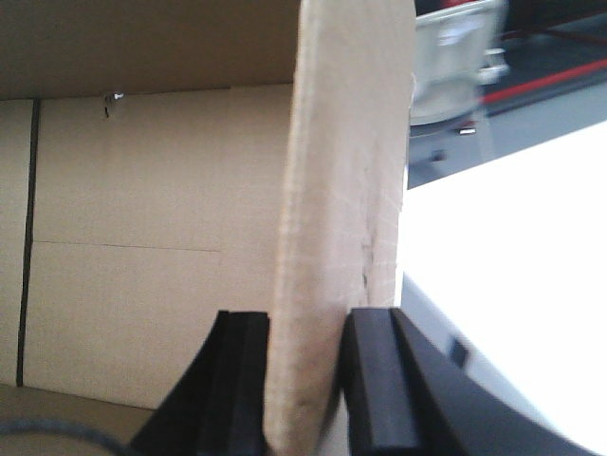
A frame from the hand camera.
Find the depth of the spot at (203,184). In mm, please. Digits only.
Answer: 373
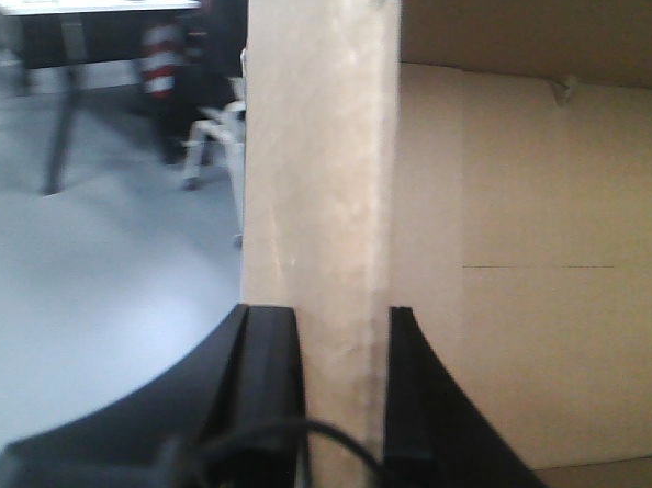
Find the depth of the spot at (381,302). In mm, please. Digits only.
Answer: 80
